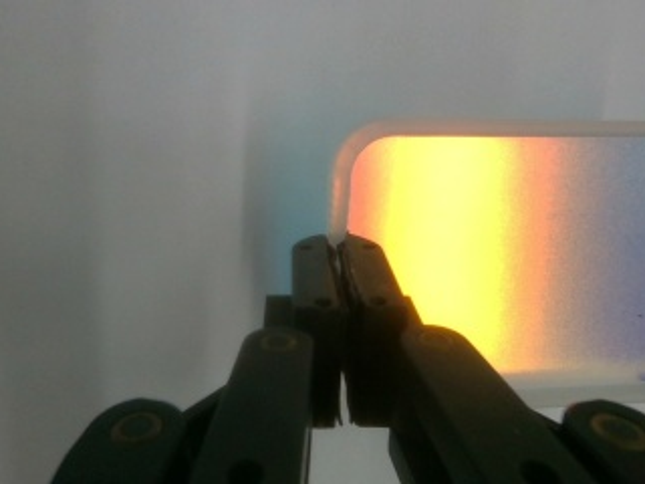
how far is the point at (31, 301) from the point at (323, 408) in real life Straight line: 3.6 inches.
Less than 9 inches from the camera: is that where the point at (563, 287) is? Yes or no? Yes
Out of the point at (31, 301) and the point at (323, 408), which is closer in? That's the point at (323, 408).
